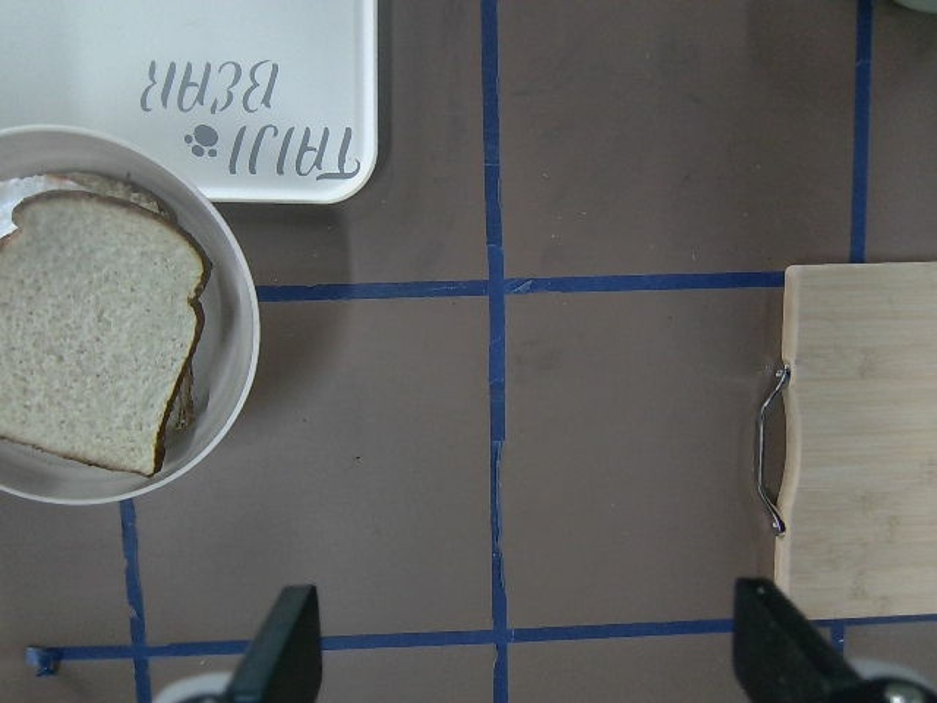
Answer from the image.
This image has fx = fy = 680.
[request] How far sideways must you move the gripper to be aligned with the bread at pixel (x=103, y=279)? Reply in plain English.
[reply] It comes to 19.6 cm left.
[request] What is the projected distance from the fingertips to the bread at pixel (x=103, y=279) along the approach direction? Reply in plain English.
[reply] Looks like 18.5 cm.
